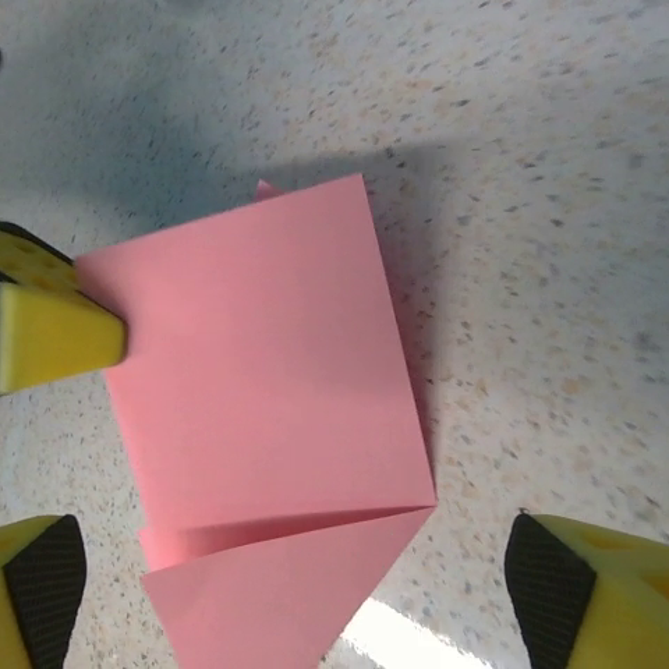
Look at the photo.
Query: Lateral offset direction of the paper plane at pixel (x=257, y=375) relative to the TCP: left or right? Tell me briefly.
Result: Measured against the claw, the paper plane at pixel (x=257, y=375) lies left.
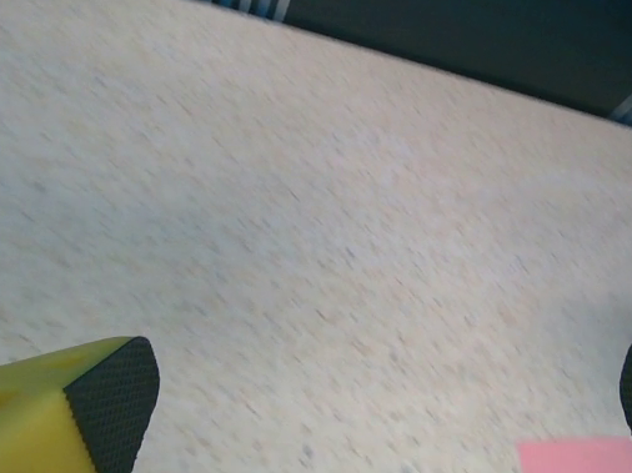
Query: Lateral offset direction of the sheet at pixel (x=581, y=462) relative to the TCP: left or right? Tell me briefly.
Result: Measured against the claw, the sheet at pixel (x=581, y=462) lies right.
